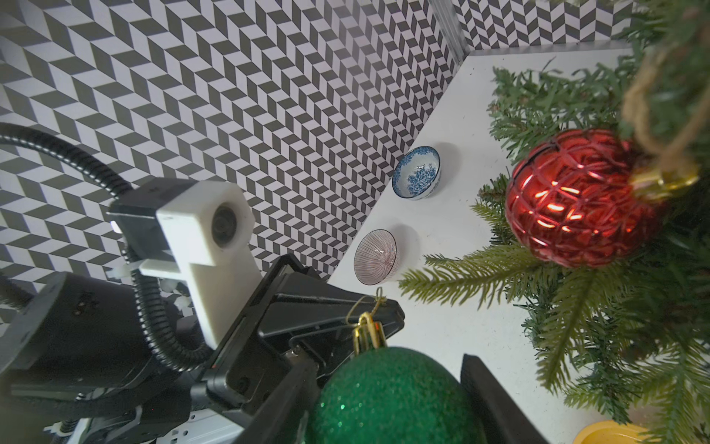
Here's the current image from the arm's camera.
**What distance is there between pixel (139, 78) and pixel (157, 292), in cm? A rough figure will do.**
~43 cm.

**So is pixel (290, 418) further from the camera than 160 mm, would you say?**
No.

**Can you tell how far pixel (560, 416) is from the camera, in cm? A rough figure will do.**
~33 cm.

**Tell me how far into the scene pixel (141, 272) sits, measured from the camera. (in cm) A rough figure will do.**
~13 cm.

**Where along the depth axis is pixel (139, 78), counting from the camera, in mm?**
~388 mm.

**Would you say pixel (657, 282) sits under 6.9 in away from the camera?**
Yes.

